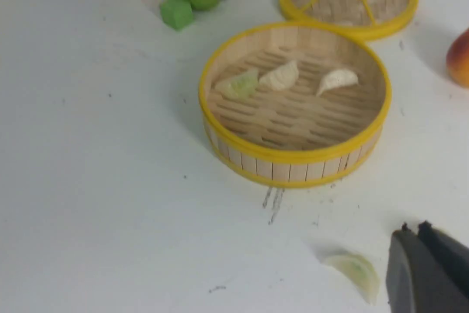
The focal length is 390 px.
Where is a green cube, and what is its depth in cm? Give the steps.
Pixel: (181, 15)
Edge pixels: (160, 15), (192, 15)
Size in the image = 192 − 160 = 32 px
True size ≈ 4.8 cm
Distance = focal length × true size / size in the image = 390 × 4.8 / 32 = 58.5 cm
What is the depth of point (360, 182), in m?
0.45
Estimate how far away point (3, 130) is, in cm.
51.1
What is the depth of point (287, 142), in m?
0.44
